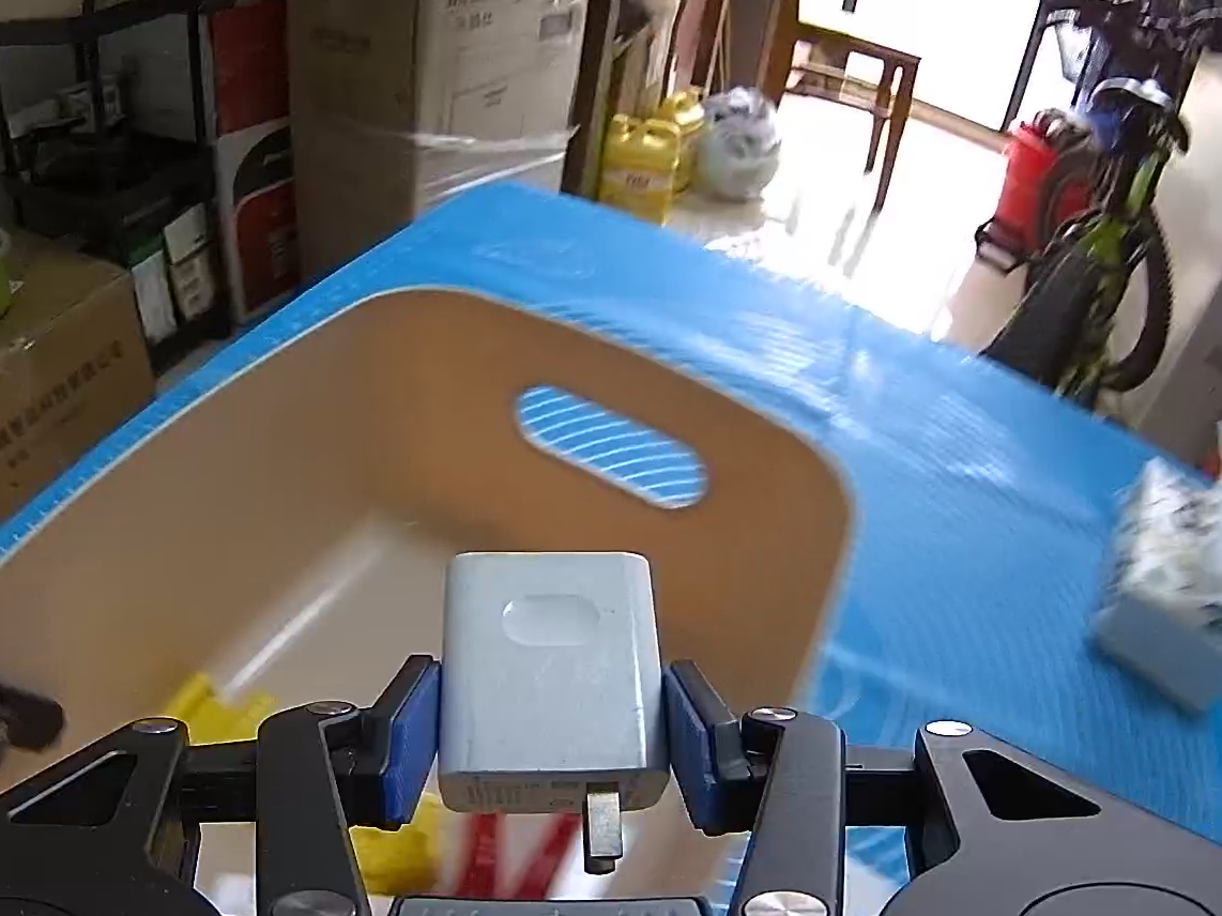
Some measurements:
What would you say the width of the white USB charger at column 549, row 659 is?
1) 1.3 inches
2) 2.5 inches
1
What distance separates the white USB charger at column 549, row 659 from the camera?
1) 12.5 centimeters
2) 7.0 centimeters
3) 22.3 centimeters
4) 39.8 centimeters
1
